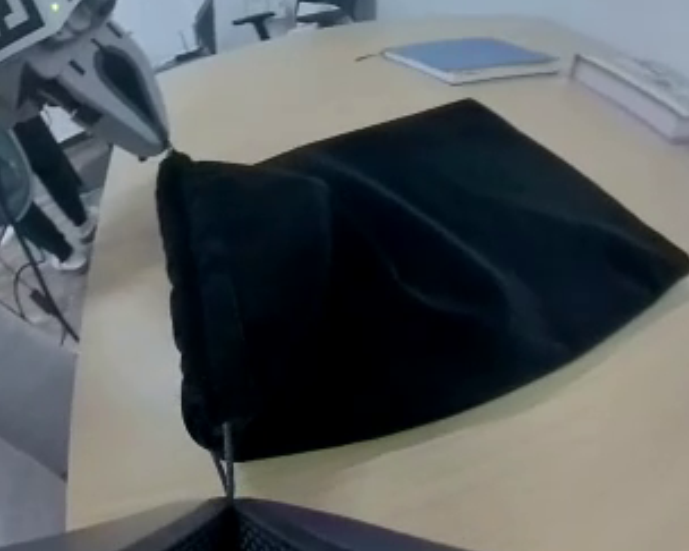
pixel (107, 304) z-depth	19.7 cm
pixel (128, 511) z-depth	11.4 cm
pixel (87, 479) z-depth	12.0 cm
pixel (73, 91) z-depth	17.1 cm
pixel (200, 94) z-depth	45.6 cm
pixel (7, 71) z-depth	13.7 cm
